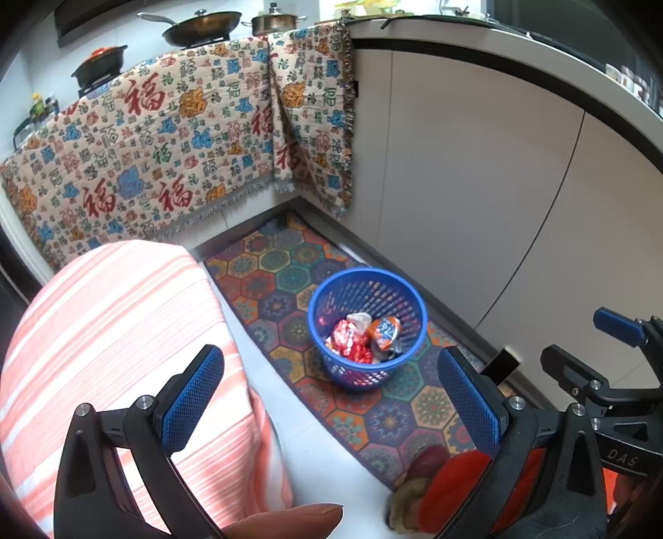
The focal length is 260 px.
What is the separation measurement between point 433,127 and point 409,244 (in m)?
0.35

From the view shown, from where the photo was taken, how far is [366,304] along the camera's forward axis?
68.9 centimetres

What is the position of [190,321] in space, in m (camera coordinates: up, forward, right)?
(-0.056, 0.273, -0.168)

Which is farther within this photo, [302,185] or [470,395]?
[302,185]

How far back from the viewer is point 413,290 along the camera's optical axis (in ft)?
1.82

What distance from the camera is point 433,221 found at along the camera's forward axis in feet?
1.98

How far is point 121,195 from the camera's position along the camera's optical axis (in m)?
0.57

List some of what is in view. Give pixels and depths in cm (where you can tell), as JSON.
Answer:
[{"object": "patterned cloth", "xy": [165, 145], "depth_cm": 58.3}, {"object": "blue plastic basket", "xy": [408, 299], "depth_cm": 57.6}, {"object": "patterned floor mat", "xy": [289, 270], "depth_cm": 95.7}, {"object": "pink striped cloth", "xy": [103, 331]}]

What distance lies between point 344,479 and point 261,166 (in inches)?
40.82

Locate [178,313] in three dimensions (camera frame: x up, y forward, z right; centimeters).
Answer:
(-4.9, 28.1, -19.2)

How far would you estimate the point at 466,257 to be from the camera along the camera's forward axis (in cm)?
56.8

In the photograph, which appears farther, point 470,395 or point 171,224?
point 171,224

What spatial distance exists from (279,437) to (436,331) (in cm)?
56.1

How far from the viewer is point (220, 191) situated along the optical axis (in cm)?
82.5

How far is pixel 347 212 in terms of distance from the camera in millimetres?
888

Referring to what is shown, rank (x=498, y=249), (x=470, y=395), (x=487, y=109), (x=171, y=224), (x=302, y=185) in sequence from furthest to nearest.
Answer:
(x=302, y=185)
(x=171, y=224)
(x=498, y=249)
(x=487, y=109)
(x=470, y=395)

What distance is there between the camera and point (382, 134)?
1.892 feet

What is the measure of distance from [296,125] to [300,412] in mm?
844
